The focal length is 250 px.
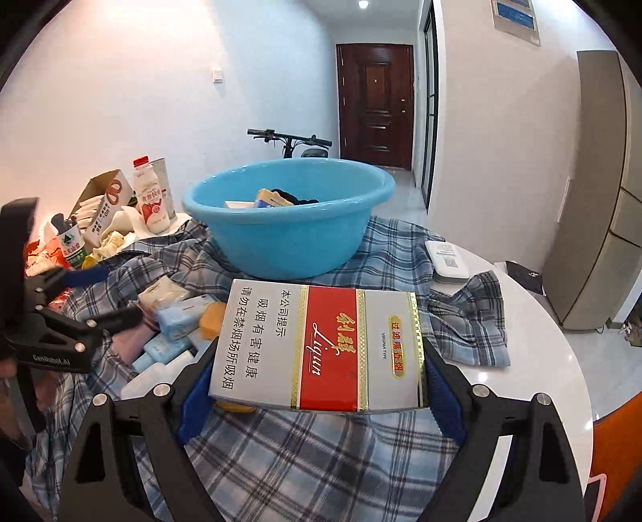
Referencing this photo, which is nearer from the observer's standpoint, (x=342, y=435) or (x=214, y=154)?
(x=342, y=435)

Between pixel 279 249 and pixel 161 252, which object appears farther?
pixel 161 252

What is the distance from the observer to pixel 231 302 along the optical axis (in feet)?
0.333

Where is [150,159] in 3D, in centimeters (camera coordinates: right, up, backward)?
(-74.9, 49.2, -81.2)

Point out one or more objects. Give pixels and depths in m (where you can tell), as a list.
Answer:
- bicycle (289, 145): 1.244 m
- milk bottle (151, 207): 0.461 m
- carton box (106, 201)
- blue basin (289, 225): 0.240 m

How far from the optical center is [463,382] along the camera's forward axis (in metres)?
0.072

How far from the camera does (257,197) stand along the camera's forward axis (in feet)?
1.019

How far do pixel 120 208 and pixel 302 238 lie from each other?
1.822 ft

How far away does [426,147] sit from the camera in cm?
242.8

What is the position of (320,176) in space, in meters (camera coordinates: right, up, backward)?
(-0.001, 0.180, -0.444)

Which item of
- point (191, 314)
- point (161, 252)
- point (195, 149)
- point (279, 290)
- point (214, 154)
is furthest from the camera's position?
point (214, 154)

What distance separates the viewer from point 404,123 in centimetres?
311.2

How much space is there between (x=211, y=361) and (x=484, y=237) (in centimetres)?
166.2

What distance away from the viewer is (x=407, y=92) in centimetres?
279.7

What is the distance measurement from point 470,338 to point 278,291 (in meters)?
0.228

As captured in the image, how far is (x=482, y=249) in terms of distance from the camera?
136.9cm

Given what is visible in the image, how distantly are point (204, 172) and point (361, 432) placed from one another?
1371 millimetres

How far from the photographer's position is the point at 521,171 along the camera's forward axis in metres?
0.994
